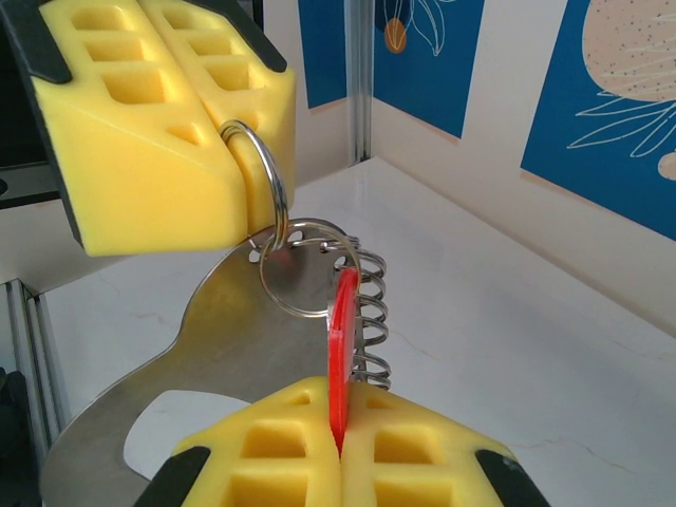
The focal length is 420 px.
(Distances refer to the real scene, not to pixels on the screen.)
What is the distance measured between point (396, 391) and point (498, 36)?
20.43 inches

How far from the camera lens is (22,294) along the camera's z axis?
2.233 feet

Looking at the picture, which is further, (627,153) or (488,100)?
(488,100)

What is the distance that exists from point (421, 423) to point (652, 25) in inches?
22.48

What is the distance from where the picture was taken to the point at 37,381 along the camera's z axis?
0.553 meters

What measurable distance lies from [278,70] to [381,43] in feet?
2.637

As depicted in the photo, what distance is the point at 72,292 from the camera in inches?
26.54

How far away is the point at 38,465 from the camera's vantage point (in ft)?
1.529

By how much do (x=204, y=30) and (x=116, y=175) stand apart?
0.150 ft

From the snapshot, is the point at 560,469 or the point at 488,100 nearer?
the point at 560,469

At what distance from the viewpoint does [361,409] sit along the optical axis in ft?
0.252

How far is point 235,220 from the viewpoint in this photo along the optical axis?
0.240 ft

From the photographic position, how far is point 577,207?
604 mm

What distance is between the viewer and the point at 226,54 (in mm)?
94

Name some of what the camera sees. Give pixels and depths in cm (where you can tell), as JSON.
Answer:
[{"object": "keyring", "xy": [265, 284]}, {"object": "red-headed key", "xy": [343, 329], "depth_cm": 6.9}, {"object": "silvery wire coil", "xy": [372, 318]}, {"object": "thin split ring", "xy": [266, 174]}]

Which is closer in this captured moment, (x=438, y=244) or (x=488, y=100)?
(x=488, y=100)

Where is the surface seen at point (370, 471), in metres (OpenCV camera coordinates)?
(0.005, 0.031, 0.058)

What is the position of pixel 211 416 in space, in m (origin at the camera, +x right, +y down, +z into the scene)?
(-0.151, 0.199, 0.504)
